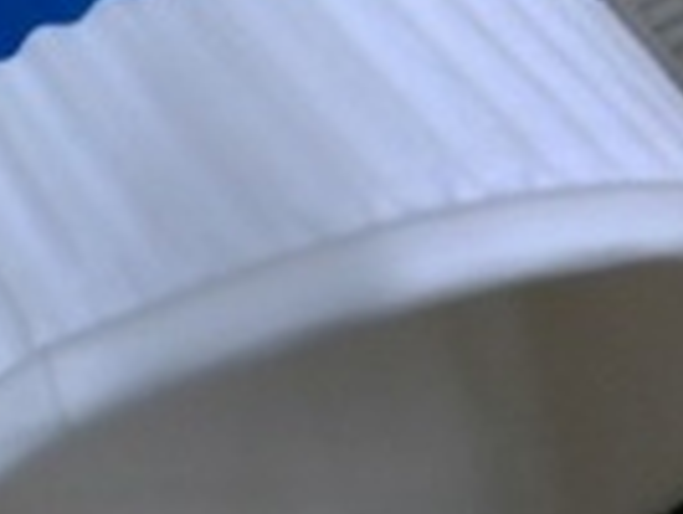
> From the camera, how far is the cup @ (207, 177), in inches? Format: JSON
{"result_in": 1.9}
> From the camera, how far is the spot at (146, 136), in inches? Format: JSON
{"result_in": 2.0}
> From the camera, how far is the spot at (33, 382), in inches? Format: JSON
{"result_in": 1.8}
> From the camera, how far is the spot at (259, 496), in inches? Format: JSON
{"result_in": 3.9}
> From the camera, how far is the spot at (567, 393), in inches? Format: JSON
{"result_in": 3.6}
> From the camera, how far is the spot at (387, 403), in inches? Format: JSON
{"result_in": 3.8}
